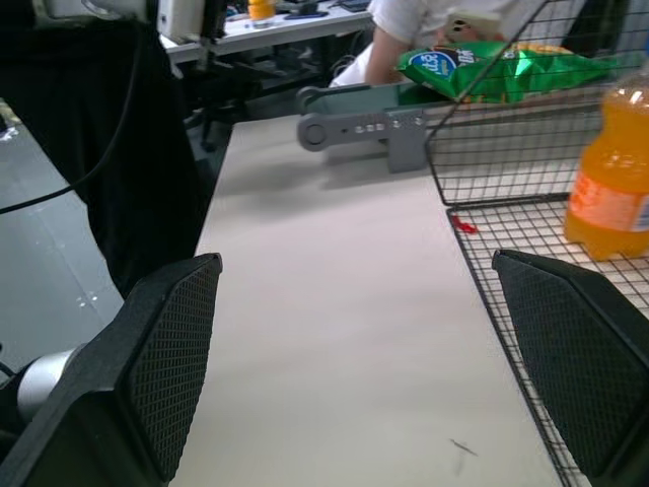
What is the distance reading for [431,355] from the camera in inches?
10.20

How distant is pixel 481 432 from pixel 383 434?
53mm

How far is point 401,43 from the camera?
75.5 cm

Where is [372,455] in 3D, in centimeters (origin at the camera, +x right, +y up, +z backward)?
(2.9, -11.7, -21.5)

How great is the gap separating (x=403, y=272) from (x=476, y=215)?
0.337 ft

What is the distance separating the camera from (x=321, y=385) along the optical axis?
0.824 feet

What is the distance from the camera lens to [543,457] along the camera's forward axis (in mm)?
203

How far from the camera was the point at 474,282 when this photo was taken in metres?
0.31

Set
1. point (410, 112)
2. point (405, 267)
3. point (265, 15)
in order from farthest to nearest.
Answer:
point (265, 15) → point (410, 112) → point (405, 267)

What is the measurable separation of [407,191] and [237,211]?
0.596ft

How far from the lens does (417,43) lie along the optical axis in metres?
0.77

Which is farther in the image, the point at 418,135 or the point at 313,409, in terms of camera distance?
the point at 418,135

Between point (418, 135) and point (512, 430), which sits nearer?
point (512, 430)

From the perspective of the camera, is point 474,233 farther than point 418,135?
No

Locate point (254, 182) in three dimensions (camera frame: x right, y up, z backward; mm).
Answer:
(-78, 69, -483)

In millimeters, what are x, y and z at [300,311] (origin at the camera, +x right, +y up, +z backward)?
(-14, -55, -304)

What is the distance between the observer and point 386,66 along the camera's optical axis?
0.78 m

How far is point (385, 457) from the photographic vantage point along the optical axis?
8.38 inches

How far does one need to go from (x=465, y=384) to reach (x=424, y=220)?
0.17 metres

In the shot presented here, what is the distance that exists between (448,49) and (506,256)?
0.43 meters

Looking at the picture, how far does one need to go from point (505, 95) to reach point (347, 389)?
0.35m

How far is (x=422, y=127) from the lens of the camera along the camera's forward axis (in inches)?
16.76

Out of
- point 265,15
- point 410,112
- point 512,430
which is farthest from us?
point 265,15
